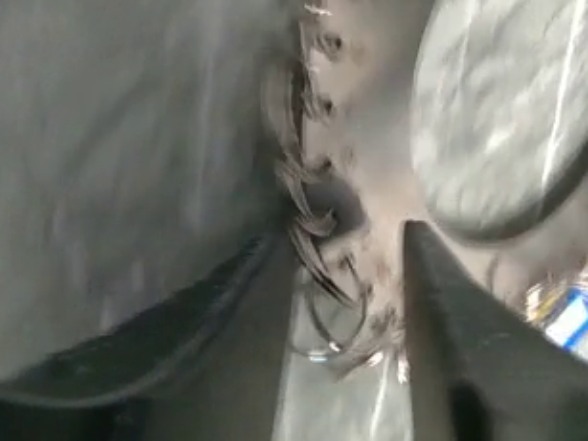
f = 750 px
pixel [64, 140] camera depth	5 inches.
range to pixel [236, 261]	5 inches.
depth of pixel [211, 188]	6 inches.
pixel [550, 6] z-depth	7 inches.
pixel [186, 4] depth estimate	5 inches.
range pixel [186, 4] to pixel [550, 6]	4 inches.
3D dist pixel [236, 261] to pixel [209, 232]	1 inch.
est. distance pixel [64, 140] to pixel [54, 271]	1 inch.
